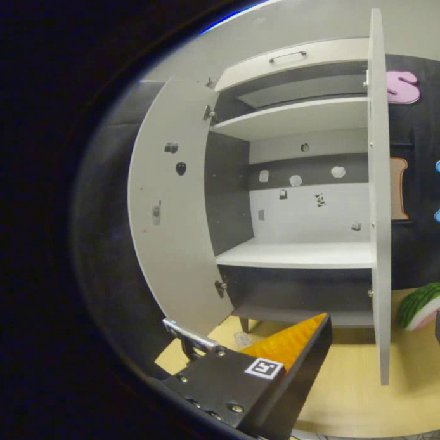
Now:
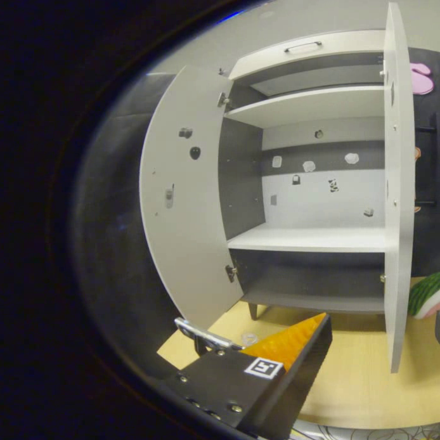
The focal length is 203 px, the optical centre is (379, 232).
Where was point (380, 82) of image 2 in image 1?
[364, 92]
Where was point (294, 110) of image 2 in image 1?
[279, 123]
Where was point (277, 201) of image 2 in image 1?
[264, 216]
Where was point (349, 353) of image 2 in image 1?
[342, 365]
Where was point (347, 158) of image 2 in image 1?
[334, 171]
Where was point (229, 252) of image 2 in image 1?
[218, 267]
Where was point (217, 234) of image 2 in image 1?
[205, 250]
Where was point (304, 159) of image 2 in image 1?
[291, 173]
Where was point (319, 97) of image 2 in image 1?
[303, 110]
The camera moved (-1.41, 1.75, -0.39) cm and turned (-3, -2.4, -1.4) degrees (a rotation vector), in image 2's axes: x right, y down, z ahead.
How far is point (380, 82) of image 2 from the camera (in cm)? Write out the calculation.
In image 1: (364, 92)
Lens distortion: too large to triangulate
Depth ≈ 59.8 cm
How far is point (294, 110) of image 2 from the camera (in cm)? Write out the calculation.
In image 1: (279, 123)
Lens distortion: too large to triangulate
Depth ≈ 48.9 cm
